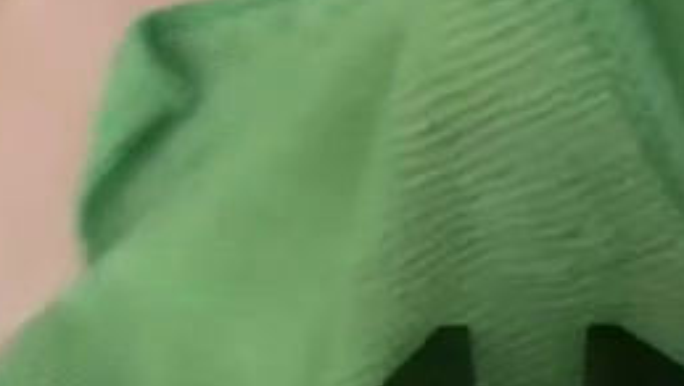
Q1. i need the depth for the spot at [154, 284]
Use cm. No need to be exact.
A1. Depth: 16cm.

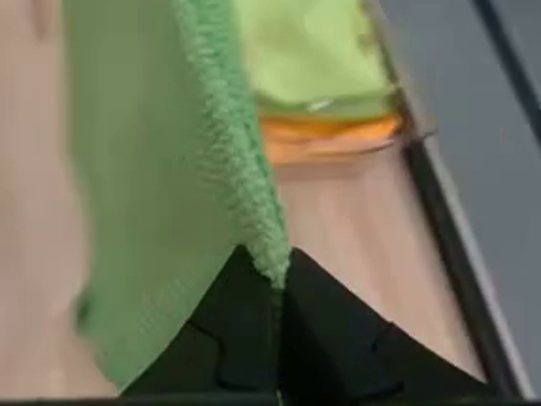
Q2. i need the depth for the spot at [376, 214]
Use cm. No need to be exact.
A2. Depth: 59cm.

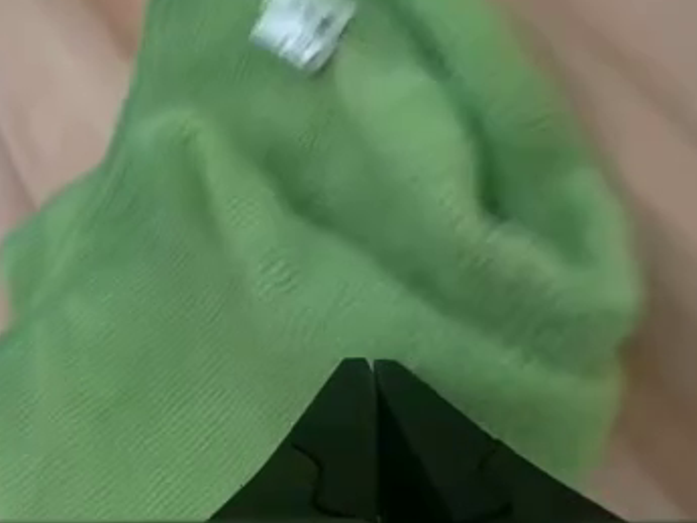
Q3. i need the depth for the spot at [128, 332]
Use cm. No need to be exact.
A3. Depth: 18cm.

